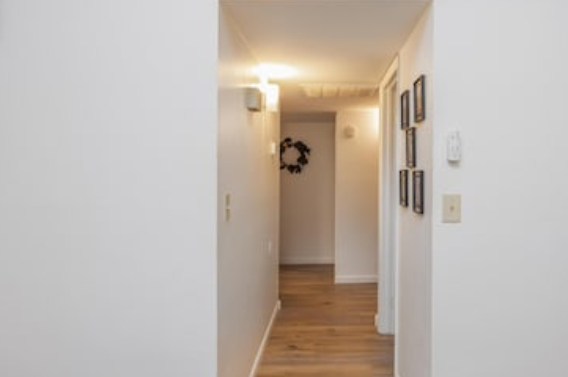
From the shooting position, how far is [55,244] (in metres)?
1.84

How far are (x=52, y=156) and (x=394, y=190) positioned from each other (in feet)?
7.27

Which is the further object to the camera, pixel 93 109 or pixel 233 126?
pixel 233 126

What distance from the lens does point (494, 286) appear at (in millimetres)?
1808

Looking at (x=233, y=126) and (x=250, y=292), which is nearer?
(x=233, y=126)

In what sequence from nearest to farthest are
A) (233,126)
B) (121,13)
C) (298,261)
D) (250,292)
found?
(121,13) < (233,126) < (250,292) < (298,261)

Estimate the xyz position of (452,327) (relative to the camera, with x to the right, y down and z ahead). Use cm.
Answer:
(69, 57, 182)

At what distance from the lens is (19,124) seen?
1813mm

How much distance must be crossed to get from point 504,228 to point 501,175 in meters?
0.22

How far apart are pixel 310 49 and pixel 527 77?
1.20m

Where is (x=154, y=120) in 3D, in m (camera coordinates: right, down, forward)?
(-0.52, -0.28, 1.79)

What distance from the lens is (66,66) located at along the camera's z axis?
1794 mm

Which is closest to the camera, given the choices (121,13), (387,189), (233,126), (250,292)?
(121,13)

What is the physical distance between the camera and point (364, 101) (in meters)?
4.68

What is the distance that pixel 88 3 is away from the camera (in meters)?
1.78

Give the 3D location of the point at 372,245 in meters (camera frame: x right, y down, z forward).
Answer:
(1.05, 0.67, 5.27)

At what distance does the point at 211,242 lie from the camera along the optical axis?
182 cm

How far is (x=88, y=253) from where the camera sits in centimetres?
184

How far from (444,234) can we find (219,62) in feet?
3.83

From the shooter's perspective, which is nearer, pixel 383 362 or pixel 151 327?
pixel 151 327

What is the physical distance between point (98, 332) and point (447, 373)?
1.43 meters

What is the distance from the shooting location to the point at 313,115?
5.80 m

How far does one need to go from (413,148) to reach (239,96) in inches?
36.3
